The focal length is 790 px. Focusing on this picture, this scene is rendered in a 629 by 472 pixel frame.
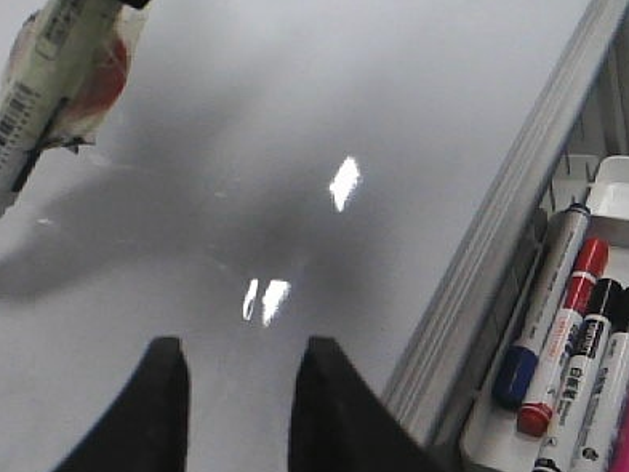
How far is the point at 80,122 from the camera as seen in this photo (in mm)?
201

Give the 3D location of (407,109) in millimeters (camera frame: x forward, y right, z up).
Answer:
(328, 38, 52)

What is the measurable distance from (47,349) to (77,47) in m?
0.085

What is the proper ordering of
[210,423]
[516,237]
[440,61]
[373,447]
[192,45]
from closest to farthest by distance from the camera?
[373,447] → [210,423] → [192,45] → [516,237] → [440,61]

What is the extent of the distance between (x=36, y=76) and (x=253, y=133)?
0.111 metres

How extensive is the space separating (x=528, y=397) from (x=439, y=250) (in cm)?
17.3

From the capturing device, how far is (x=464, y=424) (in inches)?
16.94

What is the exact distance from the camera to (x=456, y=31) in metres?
0.368

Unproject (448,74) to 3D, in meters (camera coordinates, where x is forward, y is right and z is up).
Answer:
(0.351, 0.059, 0.071)

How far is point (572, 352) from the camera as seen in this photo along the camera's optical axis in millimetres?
460

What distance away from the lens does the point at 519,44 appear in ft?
1.267

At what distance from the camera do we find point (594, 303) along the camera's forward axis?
48.3cm

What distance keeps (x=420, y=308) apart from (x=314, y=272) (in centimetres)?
4.1

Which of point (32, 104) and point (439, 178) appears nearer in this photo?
point (32, 104)

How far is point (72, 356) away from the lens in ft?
0.715

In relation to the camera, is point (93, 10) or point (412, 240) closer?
point (93, 10)

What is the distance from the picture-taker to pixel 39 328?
0.217 m

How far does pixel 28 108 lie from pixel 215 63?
0.372 ft

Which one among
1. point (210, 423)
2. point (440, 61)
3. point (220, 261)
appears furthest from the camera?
point (440, 61)

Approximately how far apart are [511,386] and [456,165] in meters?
0.166

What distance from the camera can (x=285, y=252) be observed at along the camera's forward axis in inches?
10.51

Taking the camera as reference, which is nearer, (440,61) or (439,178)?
(439,178)

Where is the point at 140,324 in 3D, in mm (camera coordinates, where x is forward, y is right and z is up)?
(231, -51, -26)
